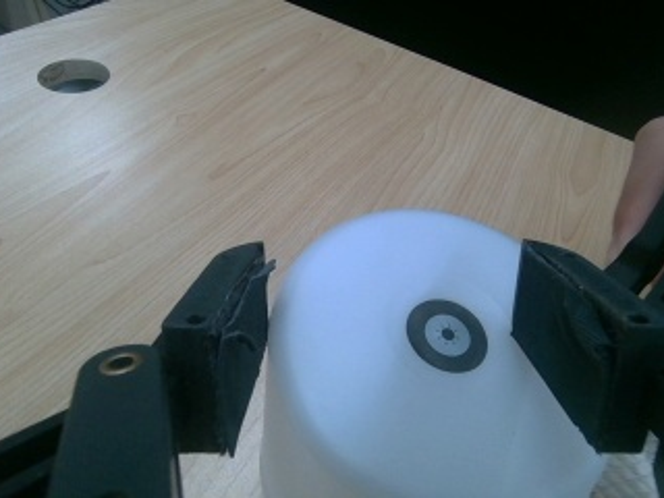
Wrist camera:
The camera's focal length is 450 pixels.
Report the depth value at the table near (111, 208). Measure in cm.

26.9 cm

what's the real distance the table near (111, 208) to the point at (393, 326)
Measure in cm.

23.1 cm

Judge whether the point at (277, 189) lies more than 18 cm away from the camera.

Yes

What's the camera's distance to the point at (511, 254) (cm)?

11.3 cm

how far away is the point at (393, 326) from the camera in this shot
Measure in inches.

3.6 in

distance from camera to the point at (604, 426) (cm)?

6.8 cm

